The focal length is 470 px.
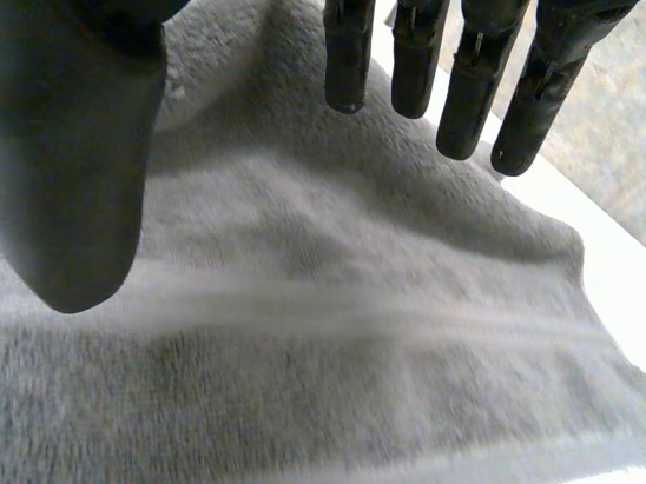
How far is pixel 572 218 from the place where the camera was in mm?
585

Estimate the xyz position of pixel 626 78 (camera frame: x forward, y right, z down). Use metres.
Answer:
(0.640, 0.427, -0.231)

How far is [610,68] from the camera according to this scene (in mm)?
655

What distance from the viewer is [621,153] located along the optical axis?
647mm

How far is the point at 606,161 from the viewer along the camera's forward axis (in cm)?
66.3

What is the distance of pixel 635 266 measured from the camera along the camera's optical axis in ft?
1.85

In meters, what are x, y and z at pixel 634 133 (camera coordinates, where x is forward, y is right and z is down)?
(0.635, 0.436, -0.152)

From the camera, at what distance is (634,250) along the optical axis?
1.983ft

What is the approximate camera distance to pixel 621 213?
2.136ft

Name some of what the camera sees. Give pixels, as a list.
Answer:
- striped towel (316,359)

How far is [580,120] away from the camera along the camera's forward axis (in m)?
0.69
